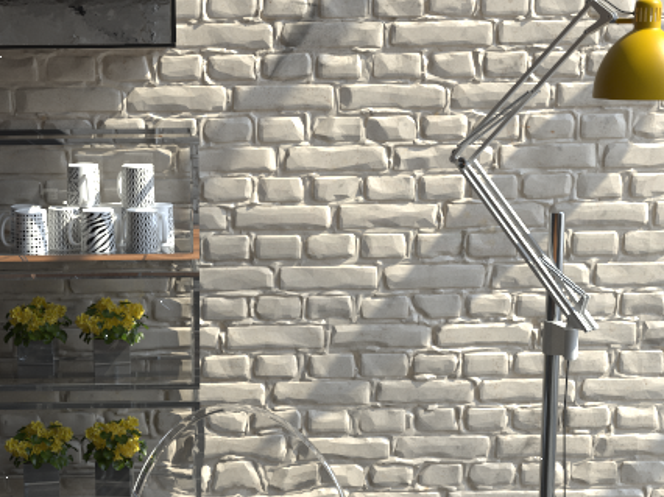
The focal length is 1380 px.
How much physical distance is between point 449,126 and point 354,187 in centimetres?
28

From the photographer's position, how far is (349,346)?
3.65 m

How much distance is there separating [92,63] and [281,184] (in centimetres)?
57

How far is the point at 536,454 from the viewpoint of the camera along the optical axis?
3.76 metres

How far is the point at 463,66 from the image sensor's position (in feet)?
11.7

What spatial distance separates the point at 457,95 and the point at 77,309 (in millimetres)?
1113

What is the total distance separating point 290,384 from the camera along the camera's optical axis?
3.65 m

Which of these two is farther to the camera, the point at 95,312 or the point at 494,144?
the point at 494,144

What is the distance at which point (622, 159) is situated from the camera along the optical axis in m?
3.65

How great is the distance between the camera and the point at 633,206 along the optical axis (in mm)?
3681

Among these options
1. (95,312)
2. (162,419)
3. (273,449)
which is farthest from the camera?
(162,419)

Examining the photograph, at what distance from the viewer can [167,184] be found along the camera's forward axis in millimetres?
3492

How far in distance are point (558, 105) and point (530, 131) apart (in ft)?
0.31

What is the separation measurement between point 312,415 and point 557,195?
852 mm

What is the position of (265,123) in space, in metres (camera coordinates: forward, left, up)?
(3.52, 0.17, 0.32)

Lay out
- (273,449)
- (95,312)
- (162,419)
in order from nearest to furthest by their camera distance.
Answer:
(273,449), (95,312), (162,419)

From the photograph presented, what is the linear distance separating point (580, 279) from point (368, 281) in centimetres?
55

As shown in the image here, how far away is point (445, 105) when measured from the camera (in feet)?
11.7

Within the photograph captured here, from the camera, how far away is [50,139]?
3163mm

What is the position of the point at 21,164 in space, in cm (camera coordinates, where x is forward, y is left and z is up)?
(344, 79, 21)

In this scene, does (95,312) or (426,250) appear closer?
(95,312)

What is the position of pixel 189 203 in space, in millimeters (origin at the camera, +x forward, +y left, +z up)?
(3508, 364, 116)
